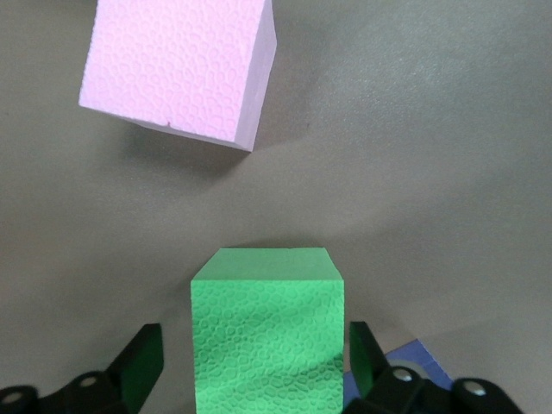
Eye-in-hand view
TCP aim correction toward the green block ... 0.7cm to the right / 2.6cm up
